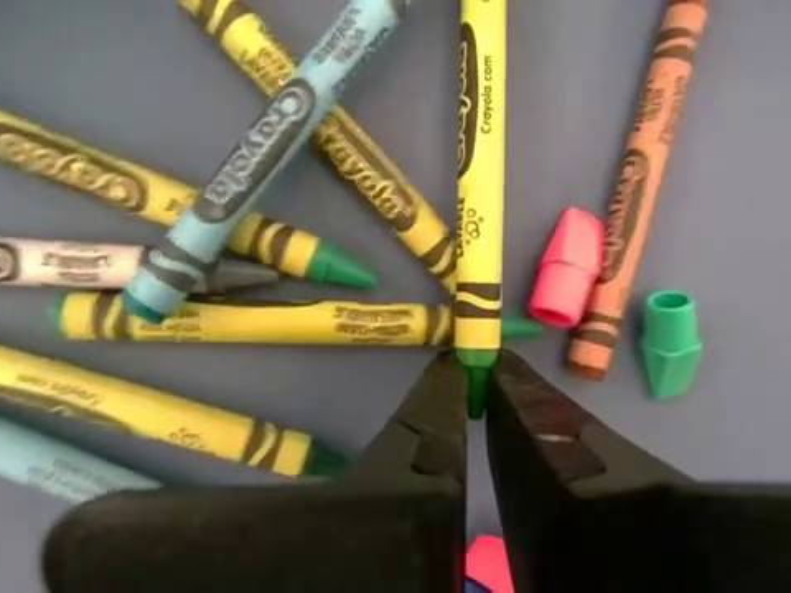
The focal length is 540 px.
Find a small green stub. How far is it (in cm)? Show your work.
Location: (666, 340)
Edge pixels: (671, 290), (671, 397)
Apparent size = 397 - 290 = 107 px
True size ≈ 2.4 cm
Depth = focal length · true size / apparent size = 540 · 2.4 / 107 = 12.1 cm
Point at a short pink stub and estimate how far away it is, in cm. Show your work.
Location: (567, 267)
Edge pixels: (548, 325), (590, 213)
Apparent size = √((590 - 548)² + (325 - 213)²) = 120 px
True size ≈ 2.5 cm
Depth = focal length · true size / apparent size = 540 · 2.5 / 120 = 11.2 cm
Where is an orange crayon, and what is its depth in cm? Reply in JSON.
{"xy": [636, 190], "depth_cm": 11.0}
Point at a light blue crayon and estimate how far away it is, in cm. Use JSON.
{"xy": [262, 152], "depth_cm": 9.3}
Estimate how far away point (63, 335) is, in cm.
10.1
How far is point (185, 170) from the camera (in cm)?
10.4
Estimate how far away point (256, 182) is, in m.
0.09
